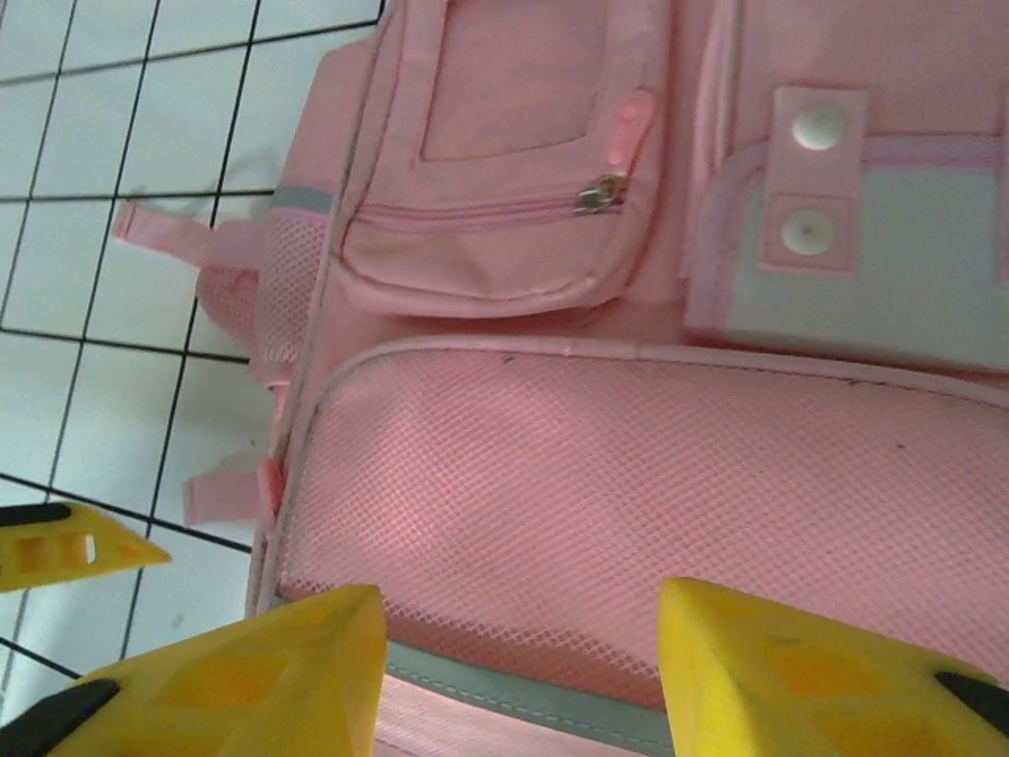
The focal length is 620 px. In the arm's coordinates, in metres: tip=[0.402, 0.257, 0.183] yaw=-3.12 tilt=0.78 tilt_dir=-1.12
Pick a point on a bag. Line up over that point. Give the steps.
Bag: pixel (513, 445)
Where the gripper would land: (629, 578)
Error right in the picture ~ -0.031 m
Error up in the picture ~ 0.037 m
Picture right, in the arm's axes = (cos(yaw), sin(yaw)) = (cos(-3.12), sin(-3.12)) = (-1.000, -0.022)
Picture up, in the arm's axes = (-sin(yaw), cos(yaw)) = (0.022, -1.000)
Move = error right * picture right + error up * picture up = -0.031 * (-1.000, -0.022) + 0.037 * (0.022, -1.000) = (0.032, -0.036) m
Goal = tip + move = (0.402, 0.257) + (0.032, -0.036) = (0.434, 0.221) m
Distance to move = sqrt(0.032**2 + (-0.036)**2) = 0.048 m
Already lined up (within 0.02 m)? 0.048 >= 0.02, so no
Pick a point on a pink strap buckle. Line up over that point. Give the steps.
Pink strap buckle: pixel (817, 134)
Where the gripper would land: (629, 578)
Error right in the picture ~ 0.060 m
Error up in the picture ~ 0.125 m
Picture right, in the arm's axes = (cos(yaw), sin(yaw)) = (cos(-3.12), sin(-3.12)) = (-1.000, -0.022)
Picture up, in the arm's axes = (-sin(yaw), cos(yaw)) = (0.022, -1.000)
Move = error right * picture right + error up * picture up = 0.060 * (-1.000, -0.022) + 0.125 * (0.022, -1.000) = (-0.057, -0.126) m
Goal = tip + move = (0.402, 0.257) + (-0.057, -0.126) = (0.345, 0.131) m
Distance to move = sqrt((-0.057)**2 + (-0.126)**2) = 0.138 m
Already lined up (within 0.02 m)? 0.138 >= 0.02, so no
